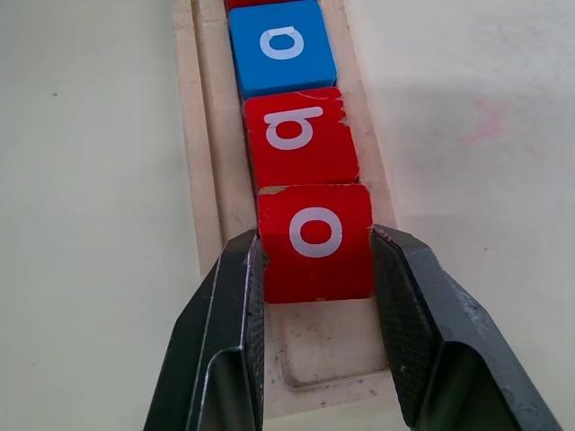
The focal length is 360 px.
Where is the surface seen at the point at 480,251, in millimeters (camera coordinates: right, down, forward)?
(59, 11, 104)

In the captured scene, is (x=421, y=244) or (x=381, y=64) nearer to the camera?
(x=421, y=244)

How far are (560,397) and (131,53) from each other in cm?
16.5

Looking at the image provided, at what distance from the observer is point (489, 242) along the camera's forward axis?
4.14 inches

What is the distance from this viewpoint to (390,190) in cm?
10.8

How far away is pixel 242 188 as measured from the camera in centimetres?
10.6

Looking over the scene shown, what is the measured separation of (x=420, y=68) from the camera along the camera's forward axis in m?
0.12

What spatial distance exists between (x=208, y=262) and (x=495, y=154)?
96mm

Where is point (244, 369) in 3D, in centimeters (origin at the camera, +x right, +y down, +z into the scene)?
(-0.6, 2.6, 6.1)

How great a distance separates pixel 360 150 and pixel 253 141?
1.30 inches

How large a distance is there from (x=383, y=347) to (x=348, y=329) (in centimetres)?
1.0

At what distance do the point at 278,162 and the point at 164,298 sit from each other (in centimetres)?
5.1

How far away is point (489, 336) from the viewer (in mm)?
59

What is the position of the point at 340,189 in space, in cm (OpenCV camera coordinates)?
(1.6, -0.7, 9.6)

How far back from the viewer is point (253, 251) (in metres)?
0.09

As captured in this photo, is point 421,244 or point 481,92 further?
point 481,92

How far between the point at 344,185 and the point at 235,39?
60 mm

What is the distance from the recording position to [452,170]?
0.11 meters

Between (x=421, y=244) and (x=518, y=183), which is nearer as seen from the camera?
(x=421, y=244)

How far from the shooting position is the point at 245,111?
4.23 inches

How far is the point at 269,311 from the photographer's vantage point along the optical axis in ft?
0.32
